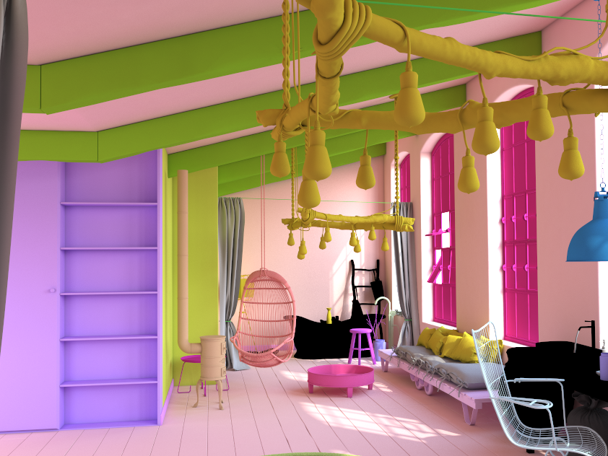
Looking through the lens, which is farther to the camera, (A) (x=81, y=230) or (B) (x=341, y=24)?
(A) (x=81, y=230)

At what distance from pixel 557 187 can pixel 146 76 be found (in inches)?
168

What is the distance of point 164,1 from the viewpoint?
141 inches

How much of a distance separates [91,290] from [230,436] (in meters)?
2.18

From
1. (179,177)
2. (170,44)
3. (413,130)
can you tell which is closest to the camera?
(413,130)

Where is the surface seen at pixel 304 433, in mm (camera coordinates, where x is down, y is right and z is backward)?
(2048, 4, -6317)

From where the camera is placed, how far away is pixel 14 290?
6575 mm

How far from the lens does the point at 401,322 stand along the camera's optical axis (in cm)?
1162

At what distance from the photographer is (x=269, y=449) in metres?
5.79

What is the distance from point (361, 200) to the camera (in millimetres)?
12773

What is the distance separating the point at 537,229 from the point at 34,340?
536cm

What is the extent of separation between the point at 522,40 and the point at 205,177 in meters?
4.59

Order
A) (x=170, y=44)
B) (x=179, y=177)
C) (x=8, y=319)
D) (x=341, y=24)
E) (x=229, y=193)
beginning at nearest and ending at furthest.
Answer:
(x=341, y=24)
(x=170, y=44)
(x=8, y=319)
(x=179, y=177)
(x=229, y=193)

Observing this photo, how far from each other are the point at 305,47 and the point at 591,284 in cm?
348

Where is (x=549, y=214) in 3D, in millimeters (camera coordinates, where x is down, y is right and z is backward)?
(-138, 2528, -6535)

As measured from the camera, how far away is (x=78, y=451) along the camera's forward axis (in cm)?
585

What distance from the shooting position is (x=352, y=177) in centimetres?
1277

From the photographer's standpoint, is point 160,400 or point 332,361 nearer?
point 160,400

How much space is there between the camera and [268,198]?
12.5 m

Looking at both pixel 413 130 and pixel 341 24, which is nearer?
pixel 341 24

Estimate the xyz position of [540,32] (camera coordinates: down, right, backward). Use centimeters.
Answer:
(-206, 249, -672)

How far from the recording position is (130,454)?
5.73 metres

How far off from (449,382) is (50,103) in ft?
17.2
